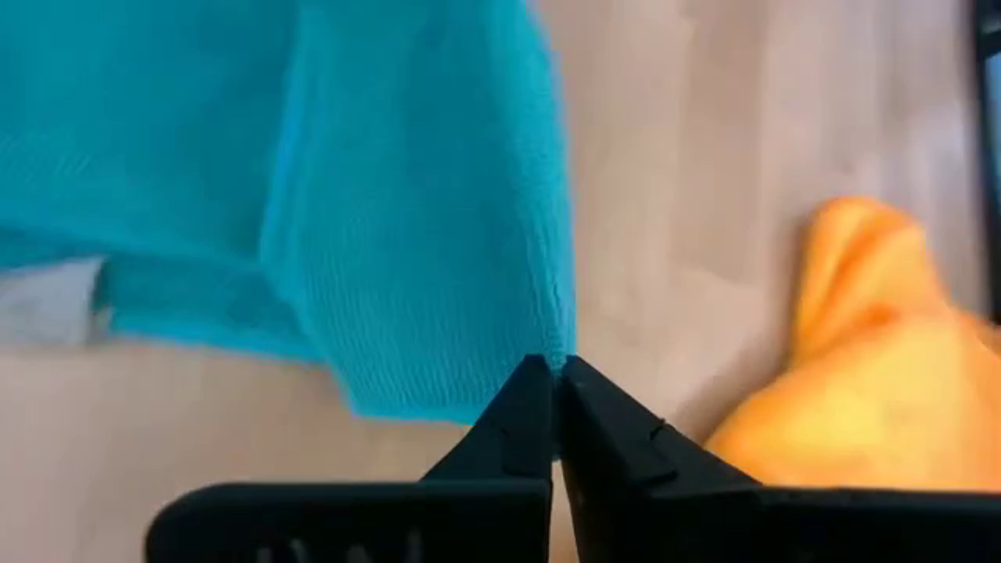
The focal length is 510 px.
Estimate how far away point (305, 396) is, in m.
0.140
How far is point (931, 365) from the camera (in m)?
0.221
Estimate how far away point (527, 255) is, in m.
0.125
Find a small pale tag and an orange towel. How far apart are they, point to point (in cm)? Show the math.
Small pale tag: pixel (47, 291), depth: about 11.9 cm
Orange towel: pixel (878, 415), depth: about 20.1 cm
Difference across the image: about 26.3 cm
Depth difference = 20.1 - 11.9 = 8.2 cm
Total distance = sqrt(difference across the image^2 + depth difference^2) = sqrt(26.3^2 + 8.2^2) = 27.5 cm
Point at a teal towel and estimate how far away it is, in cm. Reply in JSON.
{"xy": [293, 150], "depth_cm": 14.5}
